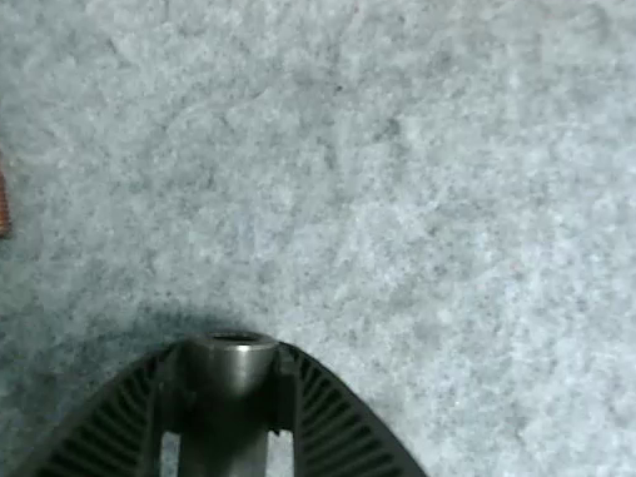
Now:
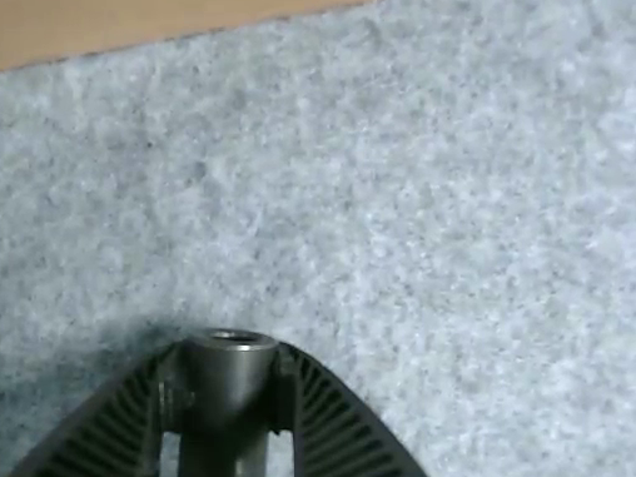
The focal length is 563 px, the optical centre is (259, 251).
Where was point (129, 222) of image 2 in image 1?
[308, 164]
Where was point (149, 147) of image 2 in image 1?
[339, 90]
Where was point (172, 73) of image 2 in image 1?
[375, 17]
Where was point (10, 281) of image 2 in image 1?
[173, 196]
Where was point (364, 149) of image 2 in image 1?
[570, 146]
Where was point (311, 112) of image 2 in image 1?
[520, 92]
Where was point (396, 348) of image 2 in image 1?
[555, 361]
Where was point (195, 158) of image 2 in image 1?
[388, 114]
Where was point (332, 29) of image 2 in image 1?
[557, 8]
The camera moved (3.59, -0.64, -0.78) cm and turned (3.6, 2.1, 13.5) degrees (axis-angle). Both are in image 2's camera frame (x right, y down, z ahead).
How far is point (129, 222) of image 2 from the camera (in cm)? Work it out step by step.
Same point in image 1: (308, 164)
Lens distortion: small
Corrected for the turn = (308, 164) rotated by (-3.6, -2.1, -13.5) degrees = (270, 193)
Disparity in x = 270 - 129 = 141 px
Pixels from centre = 270 - 259 = 11 px
Depth = (focal length * move right - pixels from centre * move ahead) / disparity = (563 * 3.59 - 11 * (-0.78)) / 141 = (2021.17 - (-8.58)) / 141 = 2029.75 / 141 = 14.4 cm
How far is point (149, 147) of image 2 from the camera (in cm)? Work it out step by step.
Same point in image 1: (339, 90)
Lens distortion: small
Corrected for the turn = (339, 90) rotated by (-3.6, -2.1, -13.5) degrees = (282, 116)
Disparity in x = 282 - 149 = 133 px
Pixels from centre = 282 - 259 = 23 px
Depth = (focal length * move right - pixels from centre * move ahead) / disparity = (563 * 3.59 - 23 * (-0.78)) / 133 = (2021.17 - (-17.94)) / 133 = 2039.11 / 133 = 15.3 cm
